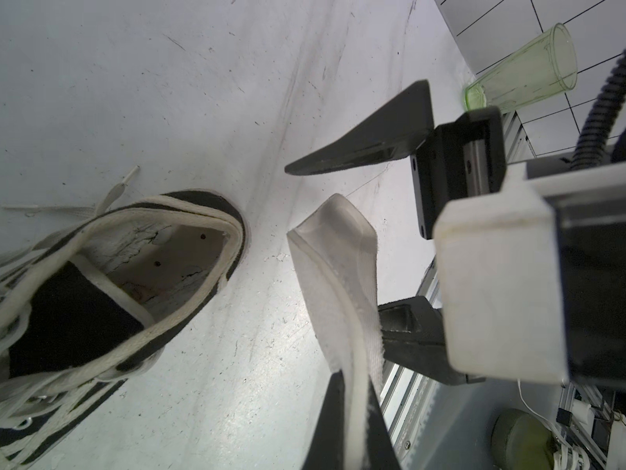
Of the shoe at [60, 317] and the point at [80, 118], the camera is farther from the point at [80, 118].
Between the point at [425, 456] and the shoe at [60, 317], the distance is 434 millimetres.
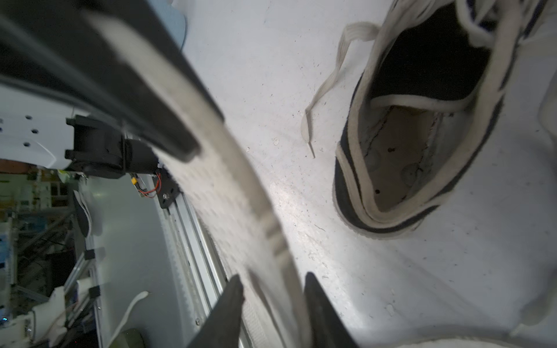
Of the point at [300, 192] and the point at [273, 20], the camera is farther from the point at [273, 20].
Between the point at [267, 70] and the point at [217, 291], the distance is 319 millimetres.
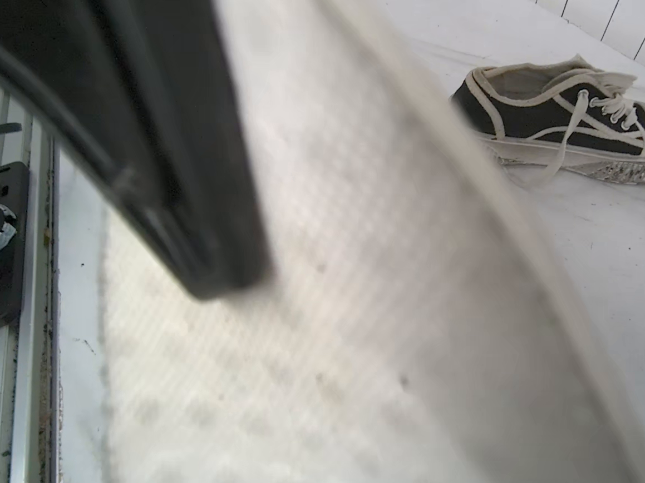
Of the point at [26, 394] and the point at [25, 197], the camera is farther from the point at [25, 197].
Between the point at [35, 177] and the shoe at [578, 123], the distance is 565 millimetres.
